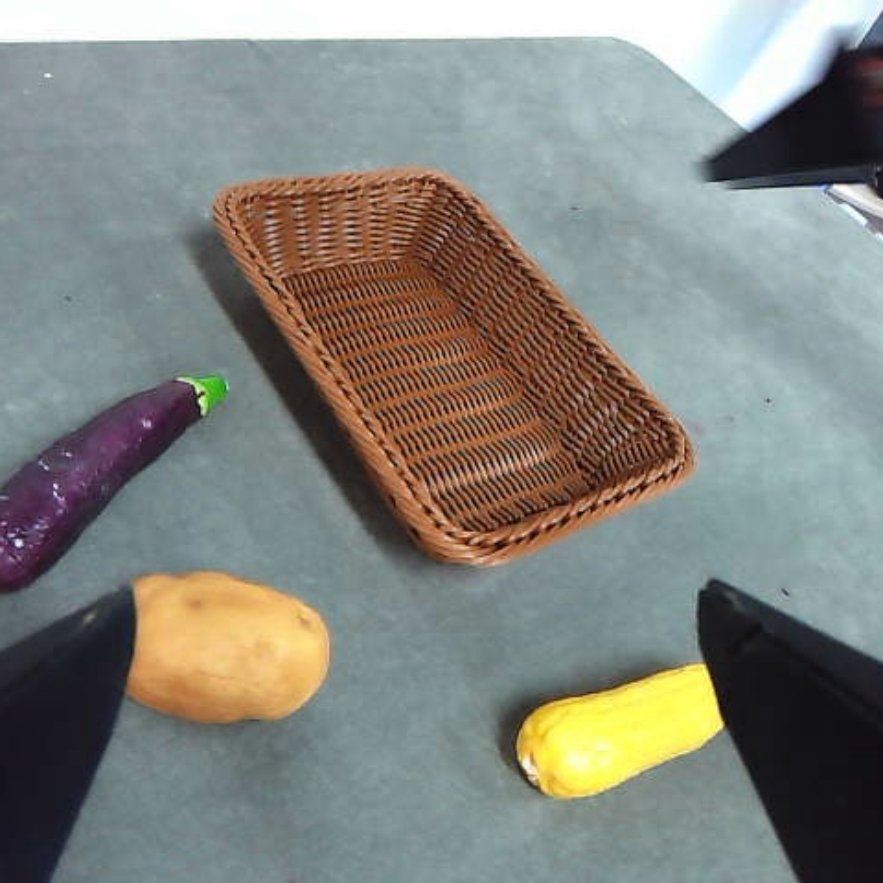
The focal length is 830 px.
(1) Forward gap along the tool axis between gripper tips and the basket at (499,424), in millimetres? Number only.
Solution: 386
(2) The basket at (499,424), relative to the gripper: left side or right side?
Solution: right
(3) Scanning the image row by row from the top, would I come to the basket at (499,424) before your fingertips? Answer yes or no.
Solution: yes
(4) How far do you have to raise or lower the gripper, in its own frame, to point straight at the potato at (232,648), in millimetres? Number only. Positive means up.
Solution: -122
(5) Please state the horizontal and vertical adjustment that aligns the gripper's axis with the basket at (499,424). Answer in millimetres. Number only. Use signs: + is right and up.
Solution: [50, -103]
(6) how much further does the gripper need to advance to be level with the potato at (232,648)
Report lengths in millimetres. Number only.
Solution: 170
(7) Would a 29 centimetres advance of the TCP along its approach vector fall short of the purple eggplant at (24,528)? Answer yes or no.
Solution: no
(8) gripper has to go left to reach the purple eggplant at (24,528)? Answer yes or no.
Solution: yes
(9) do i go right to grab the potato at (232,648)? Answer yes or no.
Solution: no
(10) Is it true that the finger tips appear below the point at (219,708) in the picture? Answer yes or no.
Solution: no
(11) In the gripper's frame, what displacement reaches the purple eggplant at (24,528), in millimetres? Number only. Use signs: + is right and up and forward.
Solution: [-171, -90, 211]
